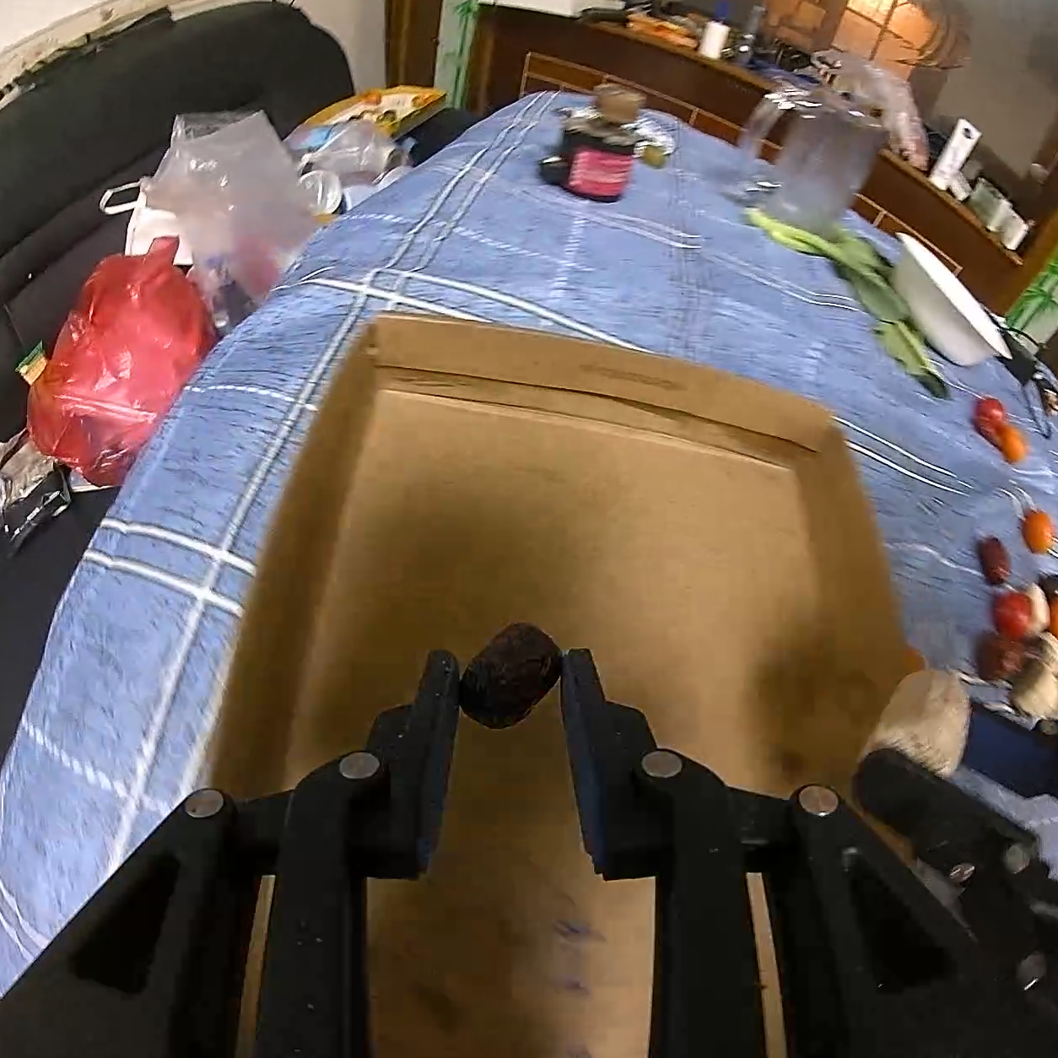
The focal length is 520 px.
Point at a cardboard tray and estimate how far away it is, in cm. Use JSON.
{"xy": [841, 510], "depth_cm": 18.9}
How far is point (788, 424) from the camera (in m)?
0.201
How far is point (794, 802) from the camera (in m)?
0.065
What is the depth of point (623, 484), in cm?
19.9
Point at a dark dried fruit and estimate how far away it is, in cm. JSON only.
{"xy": [512, 675], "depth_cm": 11.6}
